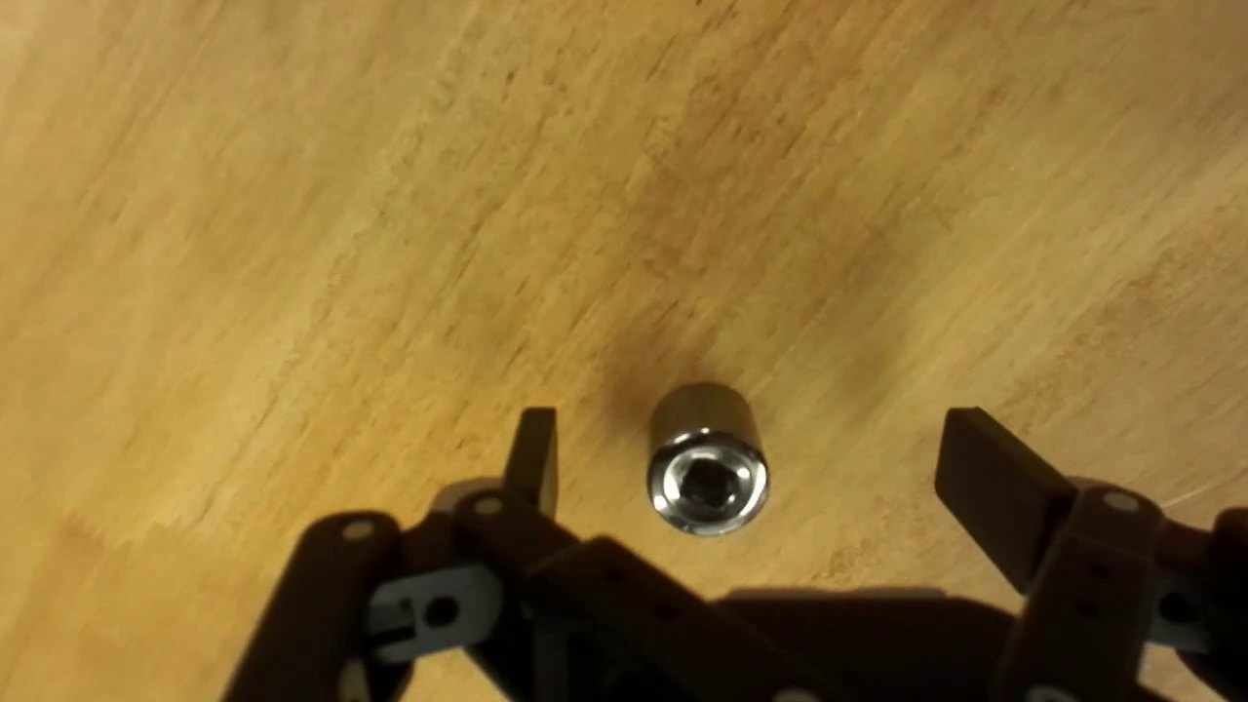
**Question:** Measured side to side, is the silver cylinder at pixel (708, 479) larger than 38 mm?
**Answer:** no

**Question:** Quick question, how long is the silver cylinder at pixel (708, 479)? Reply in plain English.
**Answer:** Along its longest axis, the silver cylinder at pixel (708, 479) measures 36 mm.

